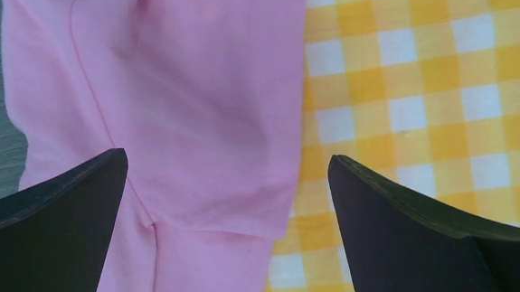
does the tool need to go right to center on the pink cloth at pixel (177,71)
Yes or no?
no

What's the forward offset of the pink cloth from the fingertips along the tool axis? Roughly is fine.
114 mm

